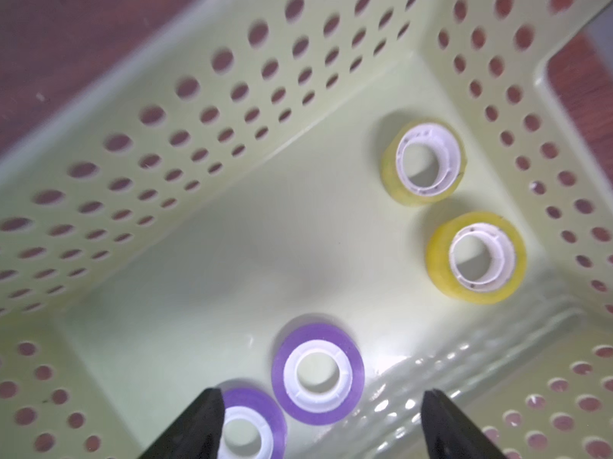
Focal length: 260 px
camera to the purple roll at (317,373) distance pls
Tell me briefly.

14.7cm, roughly.

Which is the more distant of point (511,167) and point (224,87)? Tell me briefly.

Point (511,167) is more distant.

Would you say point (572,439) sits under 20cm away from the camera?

yes

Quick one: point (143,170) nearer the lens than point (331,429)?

yes

